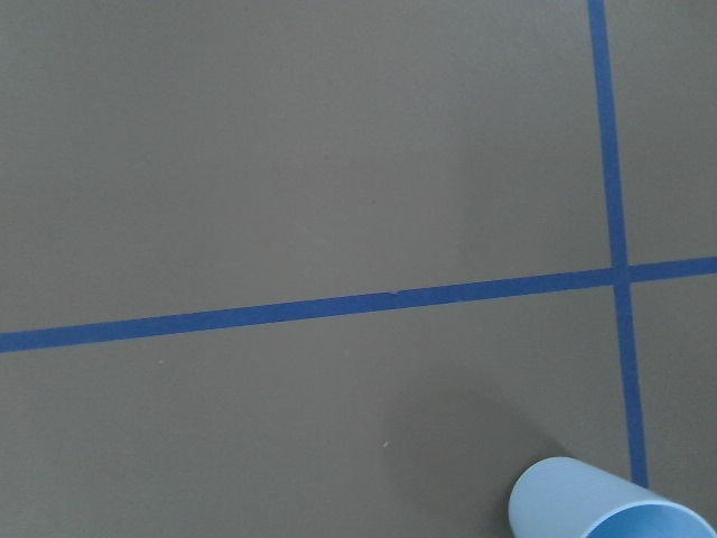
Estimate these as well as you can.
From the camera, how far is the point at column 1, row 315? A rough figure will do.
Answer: Approximately 27 cm.
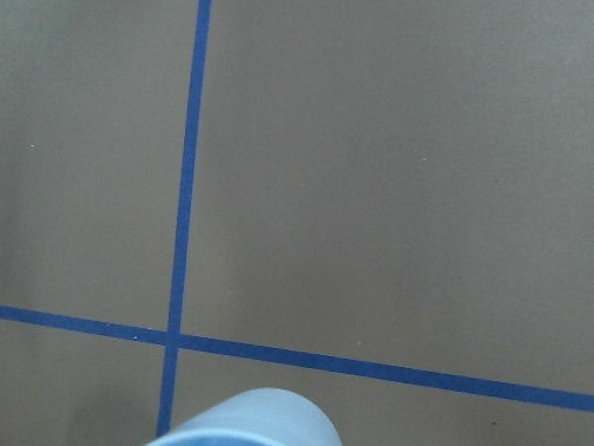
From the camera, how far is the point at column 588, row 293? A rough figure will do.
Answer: Approximately 32 cm.
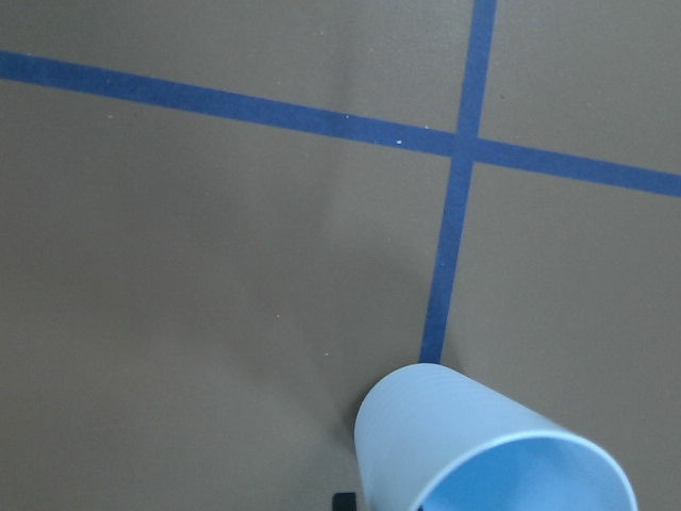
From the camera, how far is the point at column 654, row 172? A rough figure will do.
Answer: Approximately 22 cm.
